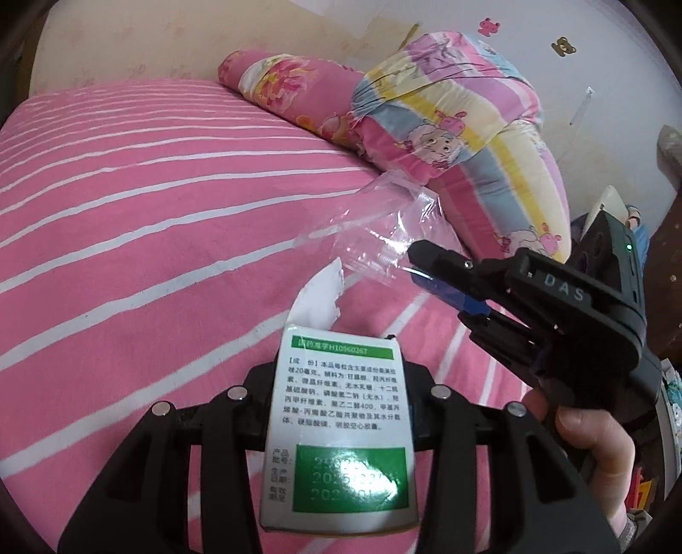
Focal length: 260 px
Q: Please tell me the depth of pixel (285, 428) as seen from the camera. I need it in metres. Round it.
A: 0.07 m
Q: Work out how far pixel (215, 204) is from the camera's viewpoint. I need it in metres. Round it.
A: 0.25 m
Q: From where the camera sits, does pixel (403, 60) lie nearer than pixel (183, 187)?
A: no
